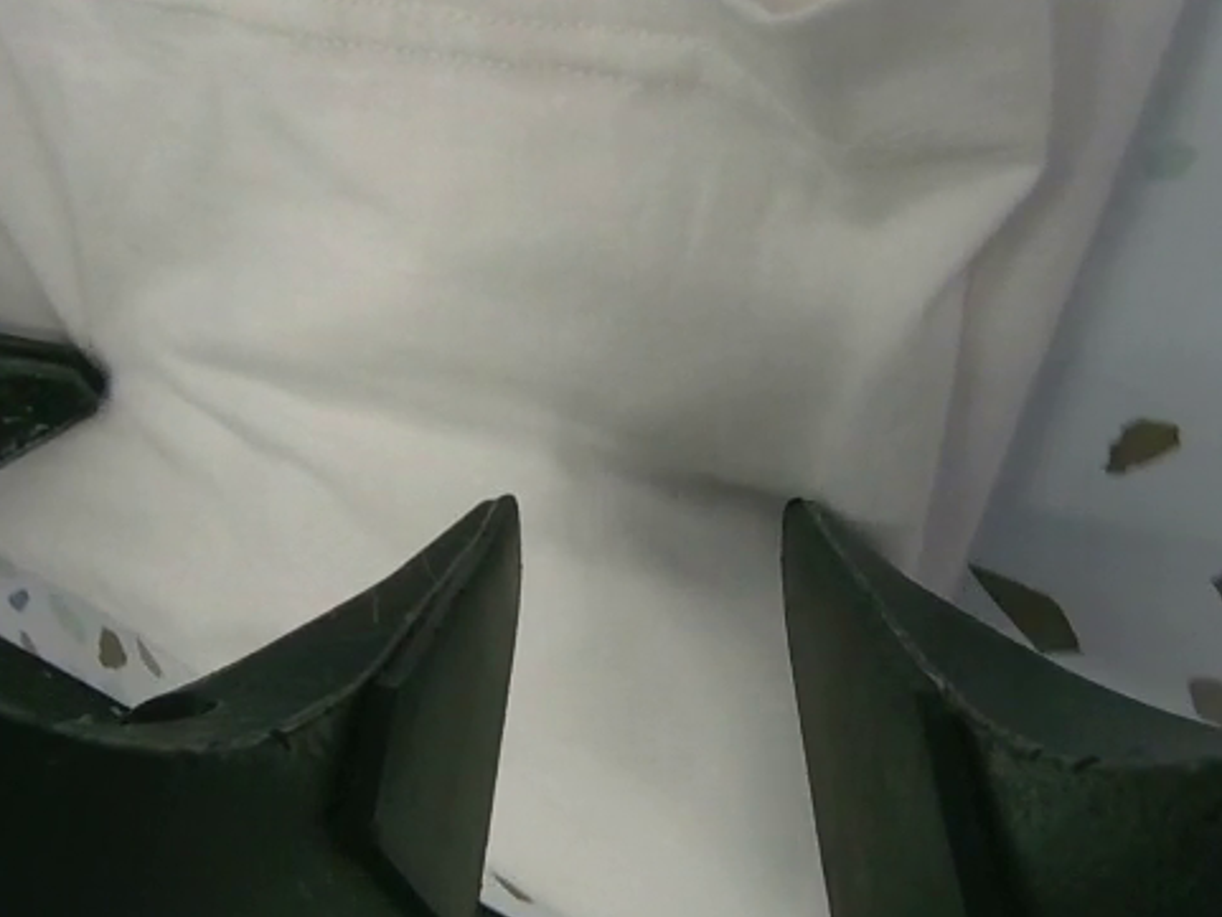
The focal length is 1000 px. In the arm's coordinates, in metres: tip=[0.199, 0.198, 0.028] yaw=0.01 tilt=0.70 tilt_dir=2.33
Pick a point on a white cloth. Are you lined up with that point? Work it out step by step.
White cloth: pixel (567, 166)
Spot straight below the gripper: (691, 489)
Error right in the image: about -0.020 m
Error up in the image: about 0.049 m
Image right, in the arm's axes = (cos(yaw), sin(yaw)) = (cos(0.01), sin(0.01)) = (1.000, 0.010)
Image up, in the arm's axes = (-sin(yaw), cos(yaw)) = (-0.010, 1.000)
Move = error right * image right + error up * image up = -0.020 * (1.000, 0.010) + 0.049 * (-0.010, 1.000) = (-0.020, 0.049) m
New position = tip + move = (0.199, 0.198) + (-0.020, 0.049) = (0.179, 0.247) m
Length of the move = sqrt((-0.020)^2 + 0.049^2) = 0.053 m
Lined up (within 0.02 m)? 0.053 >= 0.02, so no
